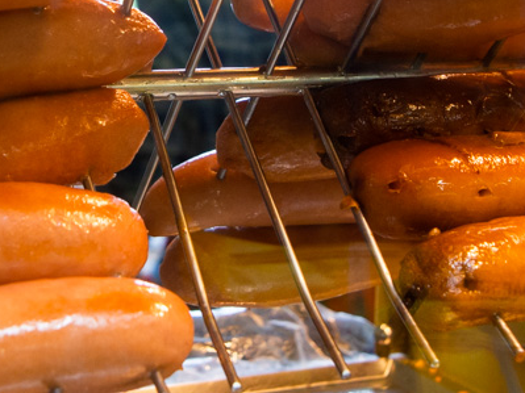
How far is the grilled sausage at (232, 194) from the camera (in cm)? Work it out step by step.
Endpoints: (139, 210), (344, 194)
Physical size: about 7.8 cm
Size in pixels = sqrt((344 - 139)^2 + (210 - 194)^2) = 206 px
Focal length: about 1310 px
Distance = focal length * physical size / size in pixels = 1310 * 7.8 / 206 = 49.6 cm
